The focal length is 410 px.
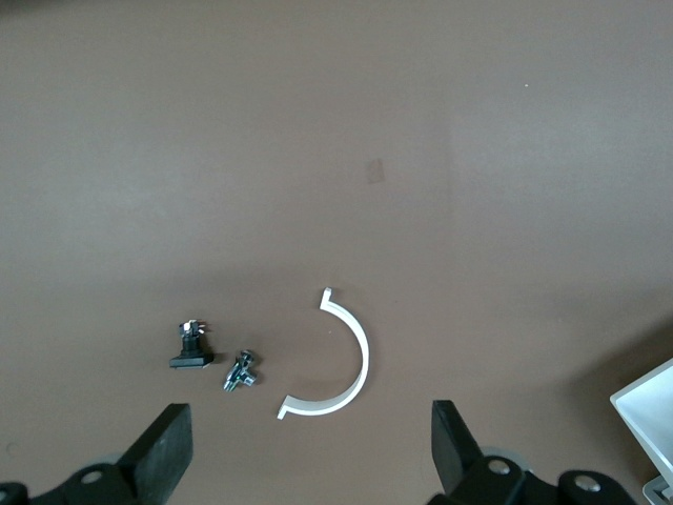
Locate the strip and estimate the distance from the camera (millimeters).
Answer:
[365,358], 557 millimeters

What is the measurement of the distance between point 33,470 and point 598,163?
932mm

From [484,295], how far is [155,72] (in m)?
0.529

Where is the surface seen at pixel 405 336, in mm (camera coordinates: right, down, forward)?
(90, 108, 560)

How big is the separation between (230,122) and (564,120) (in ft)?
1.398

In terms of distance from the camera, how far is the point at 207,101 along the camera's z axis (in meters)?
0.536

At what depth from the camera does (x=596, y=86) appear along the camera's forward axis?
0.497 meters

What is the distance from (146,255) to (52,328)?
191 millimetres

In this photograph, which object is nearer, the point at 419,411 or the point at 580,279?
the point at 580,279

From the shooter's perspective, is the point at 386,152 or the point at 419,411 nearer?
the point at 386,152

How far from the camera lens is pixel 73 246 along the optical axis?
57.9 centimetres

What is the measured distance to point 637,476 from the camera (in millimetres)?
558

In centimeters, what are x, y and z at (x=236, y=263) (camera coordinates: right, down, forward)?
(-14.4, 0.9, 56.4)

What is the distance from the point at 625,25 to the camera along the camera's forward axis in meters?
0.486

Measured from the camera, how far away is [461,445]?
0.116 metres

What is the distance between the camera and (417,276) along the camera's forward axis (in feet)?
1.795

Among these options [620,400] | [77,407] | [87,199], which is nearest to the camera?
[620,400]

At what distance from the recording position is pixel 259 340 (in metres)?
0.577
